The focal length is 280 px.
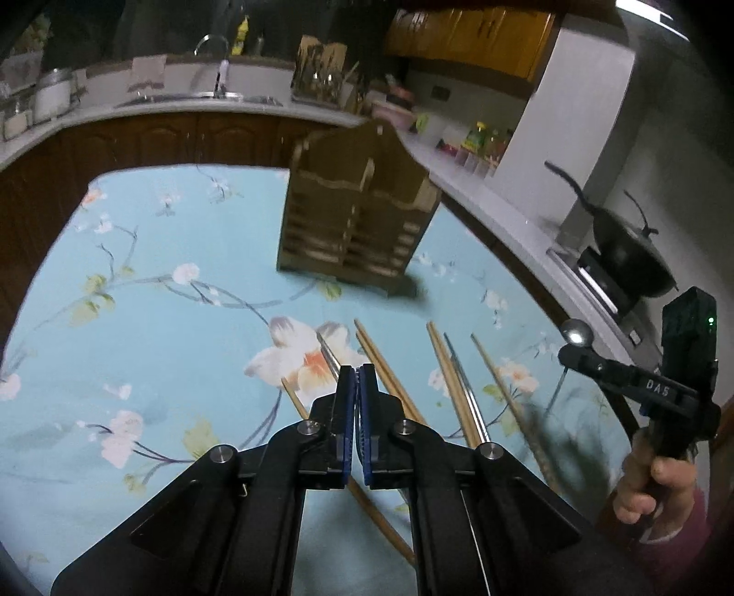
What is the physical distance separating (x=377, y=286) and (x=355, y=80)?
161.0 centimetres

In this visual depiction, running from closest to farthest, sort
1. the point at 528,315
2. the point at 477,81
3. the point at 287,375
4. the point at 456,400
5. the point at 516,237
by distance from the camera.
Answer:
the point at 287,375
the point at 456,400
the point at 528,315
the point at 516,237
the point at 477,81

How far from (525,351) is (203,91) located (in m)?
1.850

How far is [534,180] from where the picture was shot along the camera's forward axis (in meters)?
0.740

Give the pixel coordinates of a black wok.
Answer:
[629, 256]

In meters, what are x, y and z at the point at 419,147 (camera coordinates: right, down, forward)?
(0.282, -0.655, 1.056)

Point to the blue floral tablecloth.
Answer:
(160, 298)

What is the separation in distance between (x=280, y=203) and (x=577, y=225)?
0.908m

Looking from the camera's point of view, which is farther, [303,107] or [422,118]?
[303,107]

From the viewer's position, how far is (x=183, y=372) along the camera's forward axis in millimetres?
190

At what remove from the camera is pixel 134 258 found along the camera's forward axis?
0.251 metres

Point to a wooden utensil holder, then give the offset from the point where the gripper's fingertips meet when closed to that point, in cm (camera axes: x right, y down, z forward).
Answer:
(358, 215), offset (0.5, -11.9, 13.8)

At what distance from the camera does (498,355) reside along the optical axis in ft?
1.054

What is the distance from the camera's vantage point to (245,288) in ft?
0.908

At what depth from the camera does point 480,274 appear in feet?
1.507

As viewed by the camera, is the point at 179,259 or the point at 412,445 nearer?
the point at 412,445

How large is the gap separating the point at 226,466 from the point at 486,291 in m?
0.443

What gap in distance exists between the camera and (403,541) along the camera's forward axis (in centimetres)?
14.4

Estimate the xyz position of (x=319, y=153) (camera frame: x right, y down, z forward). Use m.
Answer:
(-0.037, -0.162, 0.279)

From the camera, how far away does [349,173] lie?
29.6cm
